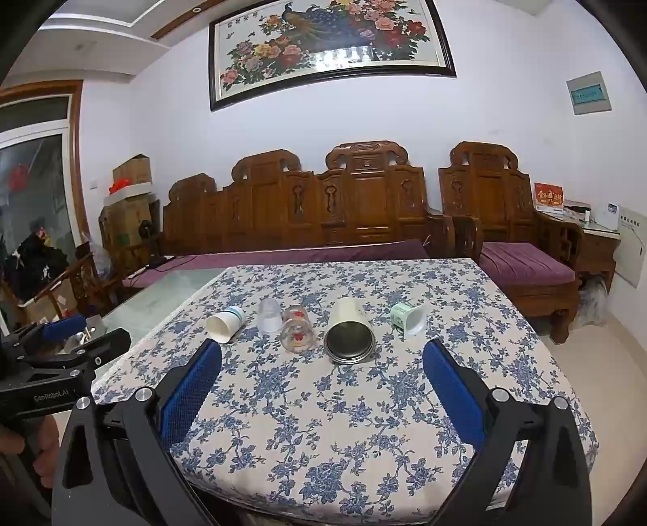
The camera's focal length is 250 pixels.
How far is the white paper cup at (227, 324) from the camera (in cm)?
55.8
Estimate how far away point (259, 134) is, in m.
1.54
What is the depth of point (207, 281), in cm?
90.9
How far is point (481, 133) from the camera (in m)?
1.21
